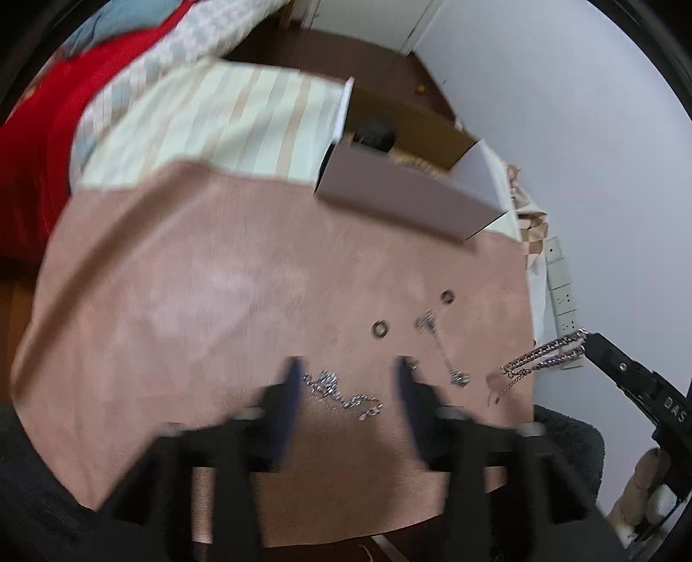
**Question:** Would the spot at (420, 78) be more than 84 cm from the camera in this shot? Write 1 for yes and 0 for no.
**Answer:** 1

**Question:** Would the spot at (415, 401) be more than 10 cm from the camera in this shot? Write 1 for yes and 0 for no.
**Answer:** 0

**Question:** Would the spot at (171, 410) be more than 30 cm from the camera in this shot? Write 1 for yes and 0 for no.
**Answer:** 0

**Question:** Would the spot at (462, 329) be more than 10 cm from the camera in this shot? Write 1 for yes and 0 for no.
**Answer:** 1

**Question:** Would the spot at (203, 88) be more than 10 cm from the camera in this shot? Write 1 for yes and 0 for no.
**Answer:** 1

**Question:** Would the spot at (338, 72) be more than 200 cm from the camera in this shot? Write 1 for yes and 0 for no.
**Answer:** 0

